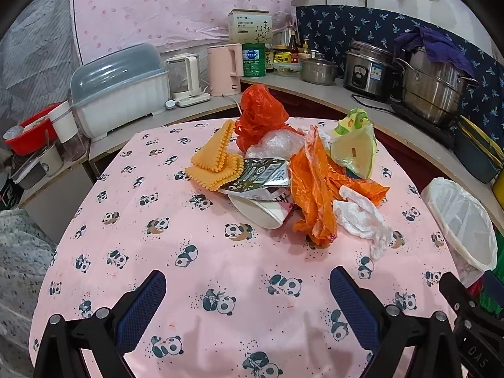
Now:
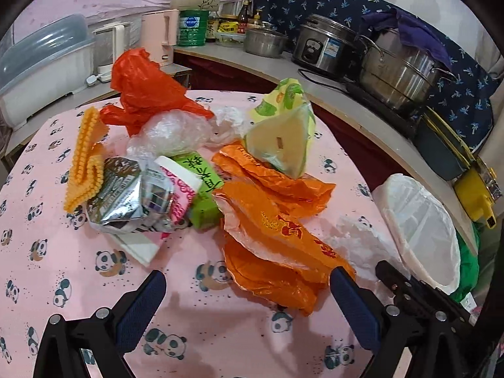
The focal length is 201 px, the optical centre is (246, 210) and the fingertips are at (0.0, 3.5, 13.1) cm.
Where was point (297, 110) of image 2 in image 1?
[364, 128]
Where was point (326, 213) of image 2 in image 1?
[386, 205]
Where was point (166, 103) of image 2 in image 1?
[278, 124]
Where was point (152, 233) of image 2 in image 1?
[284, 203]
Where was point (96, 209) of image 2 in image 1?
[243, 185]
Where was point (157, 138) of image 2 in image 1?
[275, 147]
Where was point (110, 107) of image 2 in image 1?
[240, 122]
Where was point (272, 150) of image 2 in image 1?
[348, 158]
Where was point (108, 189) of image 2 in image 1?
[250, 174]
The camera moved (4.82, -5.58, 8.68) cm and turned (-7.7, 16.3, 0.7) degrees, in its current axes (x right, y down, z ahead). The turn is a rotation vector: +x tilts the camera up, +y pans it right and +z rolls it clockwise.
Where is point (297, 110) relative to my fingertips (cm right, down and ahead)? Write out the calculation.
Same point in image 1: (364, 128)
Lens distortion: too large to triangulate
Depth by eye: about 18.5 cm
Right of the camera: about 5.3 cm
Down from the camera: about -10.4 cm
Offset = (right, down, depth) - fingertips = (5.3, -10.4, 18.5) - (0.0, 3.5, 13.1) = (5.3, -13.9, 5.4) cm
Between the fingers? no
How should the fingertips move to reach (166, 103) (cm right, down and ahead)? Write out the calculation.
Same point in image 1: (278, 124)
Lens distortion: too large to triangulate
Depth by eye: about 16.3 cm
Right of the camera: about -7.7 cm
Down from the camera: about -10.3 cm
Offset = (right, down, depth) - fingertips = (-7.7, -10.3, 16.3) - (0.0, 3.5, 13.1) = (-7.7, -13.8, 3.2) cm
Between the fingers? no
